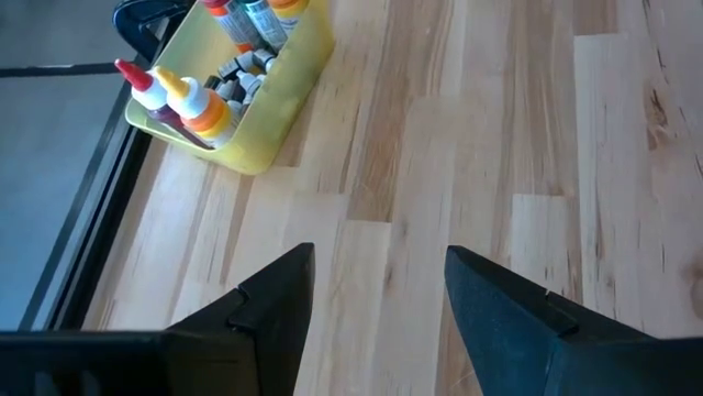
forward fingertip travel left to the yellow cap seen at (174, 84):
16.3cm
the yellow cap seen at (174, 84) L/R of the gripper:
Left
